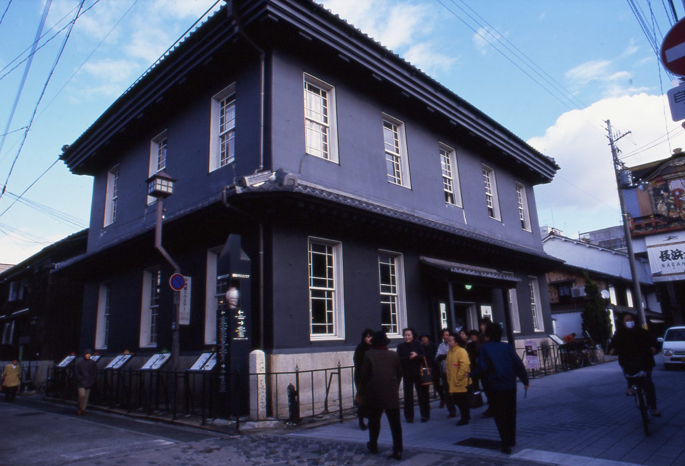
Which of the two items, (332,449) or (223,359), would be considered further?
(223,359)

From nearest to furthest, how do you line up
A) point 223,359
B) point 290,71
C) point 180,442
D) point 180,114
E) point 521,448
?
point 521,448
point 180,442
point 223,359
point 290,71
point 180,114

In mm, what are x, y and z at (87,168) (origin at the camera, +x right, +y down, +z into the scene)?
(-10127, -2566, 18500)

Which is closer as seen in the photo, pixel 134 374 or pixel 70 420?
pixel 70 420

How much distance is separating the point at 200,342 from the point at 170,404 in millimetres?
1913

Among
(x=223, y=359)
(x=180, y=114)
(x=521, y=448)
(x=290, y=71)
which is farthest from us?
(x=180, y=114)

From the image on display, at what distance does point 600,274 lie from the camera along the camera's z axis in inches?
1176

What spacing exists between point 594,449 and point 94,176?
1918cm

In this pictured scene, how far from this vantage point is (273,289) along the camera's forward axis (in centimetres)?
984

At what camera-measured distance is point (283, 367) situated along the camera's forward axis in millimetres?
9516

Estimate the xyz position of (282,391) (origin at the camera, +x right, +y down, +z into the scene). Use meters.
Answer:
(-1.21, 3.21, 9.42)

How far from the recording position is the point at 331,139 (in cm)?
1246

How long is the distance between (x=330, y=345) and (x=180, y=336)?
4330 millimetres

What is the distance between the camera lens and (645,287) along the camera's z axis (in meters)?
37.5

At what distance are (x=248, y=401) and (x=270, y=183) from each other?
459cm

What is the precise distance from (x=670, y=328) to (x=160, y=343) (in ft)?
61.2

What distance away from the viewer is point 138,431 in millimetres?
8781

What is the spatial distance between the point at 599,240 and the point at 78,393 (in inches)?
2027

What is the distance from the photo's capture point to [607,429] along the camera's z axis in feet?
23.6

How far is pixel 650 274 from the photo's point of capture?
37.6 metres

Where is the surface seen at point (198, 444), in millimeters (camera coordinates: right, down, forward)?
(-2268, 3330, 7312)

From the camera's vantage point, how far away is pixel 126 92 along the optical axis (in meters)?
14.9

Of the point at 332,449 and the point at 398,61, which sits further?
the point at 398,61
